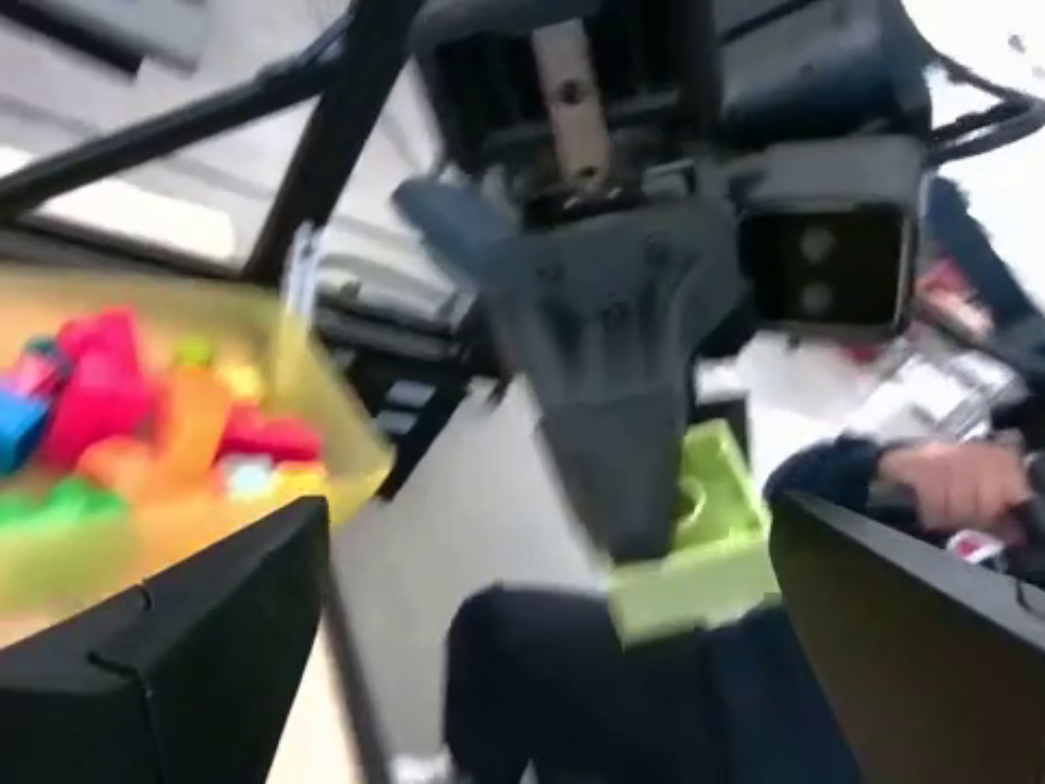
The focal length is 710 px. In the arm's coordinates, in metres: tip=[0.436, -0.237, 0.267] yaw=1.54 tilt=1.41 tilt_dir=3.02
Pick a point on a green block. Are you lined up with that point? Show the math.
Green block: pixel (675, 595)
Spot straight below the gripper: below the image
Error right in the image ~ 0.035 m
Error up in the image ~ 0.010 m
Image right, in the arm's axes = (cos(yaw), sin(yaw)) = (cos(1.54), sin(1.54)) = (0.031, 1.000)
Image up, in the arm's axes = (-sin(yaw), cos(yaw)) = (-1.000, 0.031)
Move = error right * image right + error up * image up = 0.035 * (0.031, 1.000) + 0.010 * (-1.000, 0.031) = (-0.009, 0.035) m
Goal = tip + move = (0.436, -0.237) + (-0.009, 0.035) = (0.427, -0.202) m
Length of the move = sqrt((-0.009)**2 + 0.035**2) = 0.036 m
Lined up (within 0.02 m)? 0.036 >= 0.02, so no
